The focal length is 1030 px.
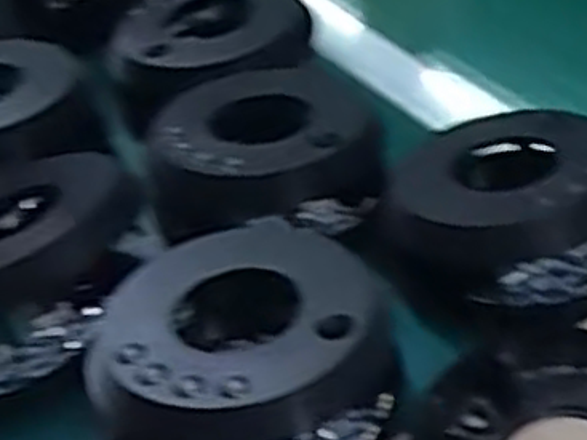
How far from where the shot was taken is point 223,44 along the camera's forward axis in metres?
0.641

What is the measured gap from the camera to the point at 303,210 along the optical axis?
55.6 cm

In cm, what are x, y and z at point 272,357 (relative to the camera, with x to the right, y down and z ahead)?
(-0.8, 5.5, 41.7)

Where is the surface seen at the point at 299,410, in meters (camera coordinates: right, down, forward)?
(0.003, 0.074, 0.404)

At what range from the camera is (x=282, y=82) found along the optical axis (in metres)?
0.594

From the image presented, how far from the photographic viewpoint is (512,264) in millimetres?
485

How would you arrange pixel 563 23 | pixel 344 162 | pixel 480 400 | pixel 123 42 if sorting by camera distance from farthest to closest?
pixel 563 23, pixel 123 42, pixel 344 162, pixel 480 400

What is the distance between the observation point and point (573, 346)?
1.505 feet

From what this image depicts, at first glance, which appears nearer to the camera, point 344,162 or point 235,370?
point 235,370

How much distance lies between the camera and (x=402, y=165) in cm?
52.1

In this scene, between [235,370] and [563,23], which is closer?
[235,370]

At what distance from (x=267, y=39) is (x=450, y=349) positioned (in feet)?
0.820

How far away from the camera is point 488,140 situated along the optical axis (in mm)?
541

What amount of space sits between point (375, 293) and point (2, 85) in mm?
286

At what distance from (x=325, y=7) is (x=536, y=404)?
1.773 feet

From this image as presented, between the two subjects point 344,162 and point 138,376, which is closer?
point 138,376

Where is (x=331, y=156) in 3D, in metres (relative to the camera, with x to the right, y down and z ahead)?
(0.020, -0.032, 0.516)

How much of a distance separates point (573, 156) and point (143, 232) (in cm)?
22.4

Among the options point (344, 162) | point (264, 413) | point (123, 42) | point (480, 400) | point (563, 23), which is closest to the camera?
point (264, 413)

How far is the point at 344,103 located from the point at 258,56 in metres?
0.073

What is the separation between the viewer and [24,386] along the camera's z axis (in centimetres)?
49.3

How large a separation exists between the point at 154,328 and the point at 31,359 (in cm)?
9.8

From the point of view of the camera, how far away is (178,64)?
635mm
